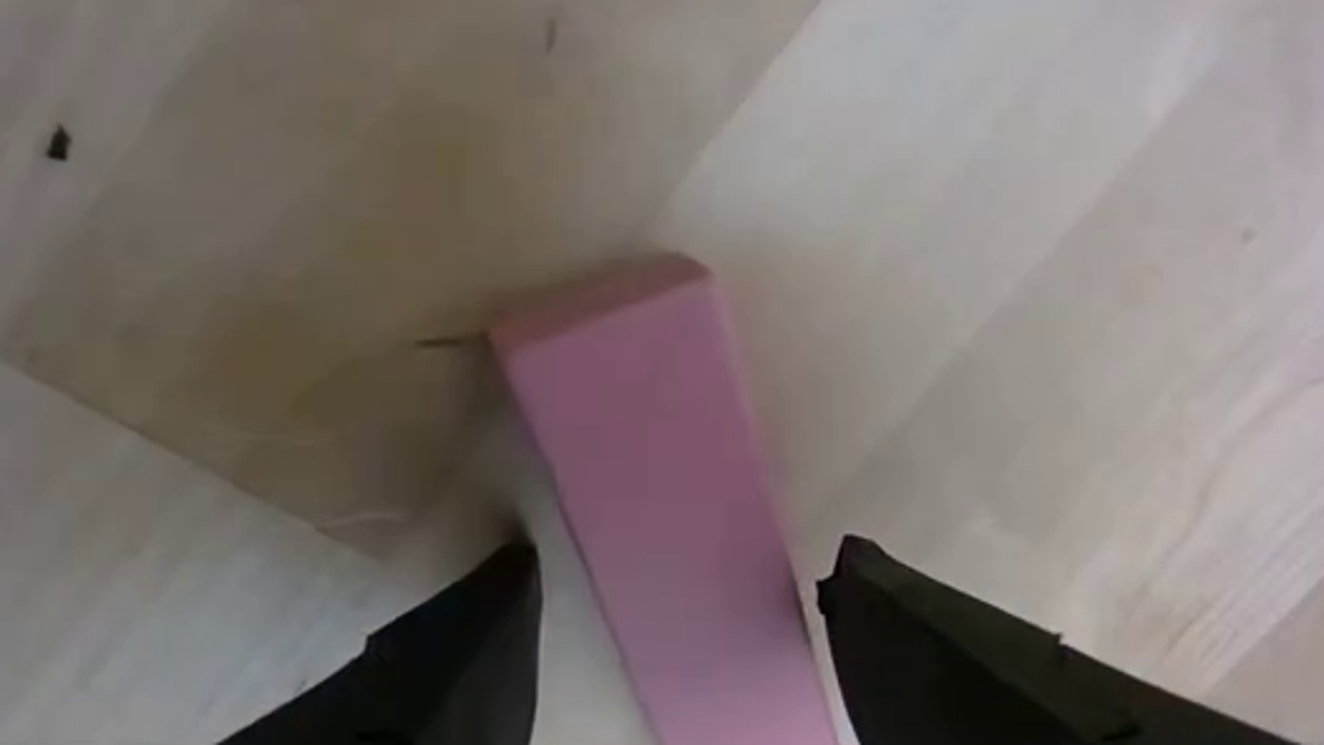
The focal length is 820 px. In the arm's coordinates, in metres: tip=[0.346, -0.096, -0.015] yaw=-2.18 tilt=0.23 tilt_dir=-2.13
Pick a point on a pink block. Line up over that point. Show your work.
Pink block: pixel (693, 658)
Going straight down, the gripper lands at: (677, 573)
Gap right in the image ≈ -0.003 m
Gap up in the image ≈ -0.003 m
Image right, in the arm's axes = (cos(yaw), sin(yaw)) = (cos(-2.18), sin(-2.18)) = (-0.572, -0.820)
Image up, in the arm's axes = (-sin(yaw), cos(yaw)) = (0.820, -0.572)
Move = gap right × image right + gap up × image up = -0.003 × (-0.572, -0.820) + (-0.003) × (0.820, -0.572) = (-0.001, 0.004) m
Target = tip + move = (0.346, -0.096) + (-0.001, 0.004) = (0.345, -0.092) m
Length of the move = √((-0.001)² + 0.004²) = 0.004 m
Lined up already (within 0.02 m)? 0.004 < 0.02, so yes
